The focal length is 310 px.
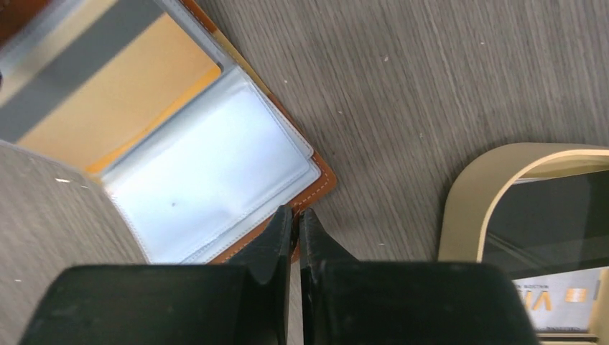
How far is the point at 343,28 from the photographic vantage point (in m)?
0.155

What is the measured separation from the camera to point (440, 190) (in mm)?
174

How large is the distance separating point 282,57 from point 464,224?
0.397 feet

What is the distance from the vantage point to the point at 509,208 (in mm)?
161

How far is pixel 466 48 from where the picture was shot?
0.158 meters

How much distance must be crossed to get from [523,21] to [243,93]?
14.5 centimetres

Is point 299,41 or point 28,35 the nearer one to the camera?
point 28,35

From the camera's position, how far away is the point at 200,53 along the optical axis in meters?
0.132

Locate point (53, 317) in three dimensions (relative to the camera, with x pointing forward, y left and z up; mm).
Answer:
(31, 25, -14)

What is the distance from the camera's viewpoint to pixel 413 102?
0.163 meters

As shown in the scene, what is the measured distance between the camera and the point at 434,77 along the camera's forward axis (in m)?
0.161

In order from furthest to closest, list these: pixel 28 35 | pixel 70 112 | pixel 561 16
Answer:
pixel 561 16 → pixel 70 112 → pixel 28 35

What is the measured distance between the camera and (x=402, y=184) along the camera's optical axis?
17.3 centimetres

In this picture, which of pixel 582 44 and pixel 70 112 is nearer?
pixel 70 112

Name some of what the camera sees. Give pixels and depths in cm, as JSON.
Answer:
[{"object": "oval tan tray", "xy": [467, 208], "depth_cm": 14.7}, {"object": "white-grey card", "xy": [553, 302], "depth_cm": 17.2}, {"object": "black card", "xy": [546, 215], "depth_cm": 16.2}]

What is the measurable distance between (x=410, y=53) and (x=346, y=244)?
10.9cm

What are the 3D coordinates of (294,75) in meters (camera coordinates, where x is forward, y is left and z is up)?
(0.160, 0.003, 0.052)
